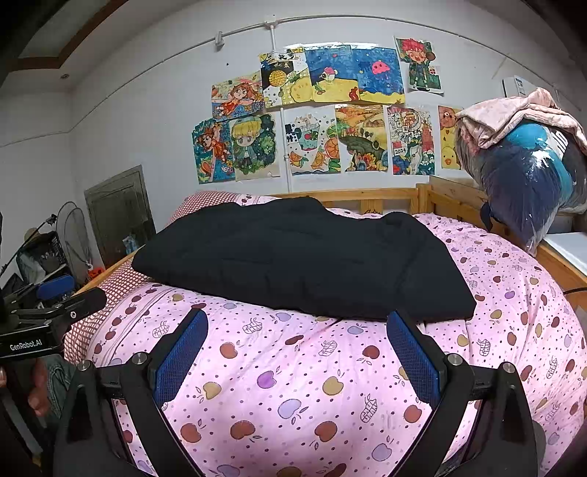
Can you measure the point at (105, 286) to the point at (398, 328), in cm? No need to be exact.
51 cm.
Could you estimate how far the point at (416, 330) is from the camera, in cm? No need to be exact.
9 cm.
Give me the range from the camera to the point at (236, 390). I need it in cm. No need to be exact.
17 cm.
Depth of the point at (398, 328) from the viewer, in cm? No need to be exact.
10 cm.
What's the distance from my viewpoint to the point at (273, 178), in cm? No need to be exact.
119 cm.
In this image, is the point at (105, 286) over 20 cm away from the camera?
Yes.
